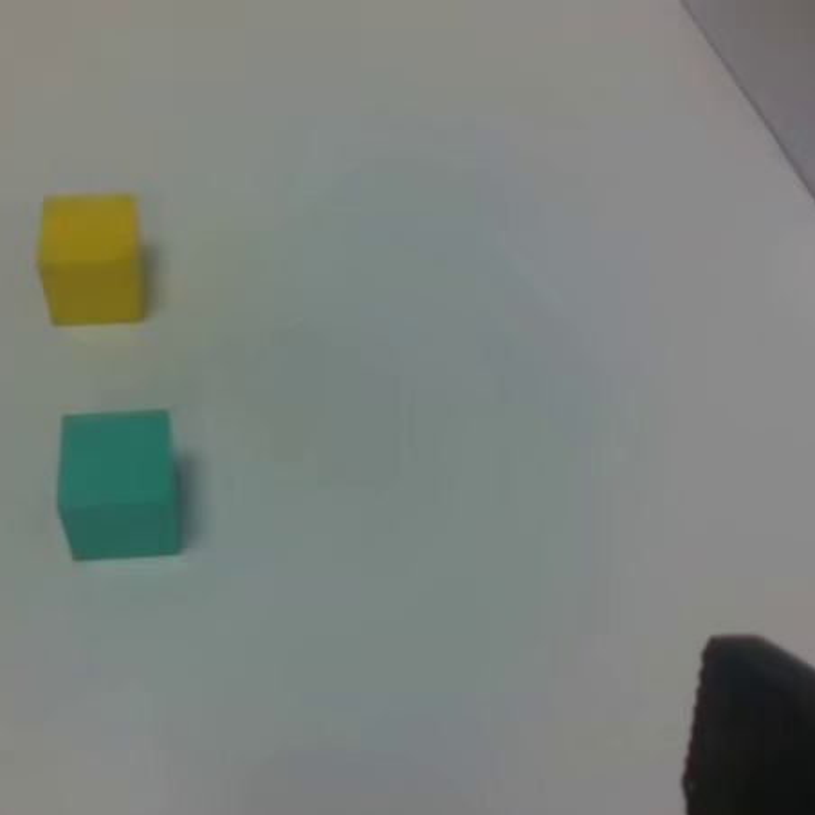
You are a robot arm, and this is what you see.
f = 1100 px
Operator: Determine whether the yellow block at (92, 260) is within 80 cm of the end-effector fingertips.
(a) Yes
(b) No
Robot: a
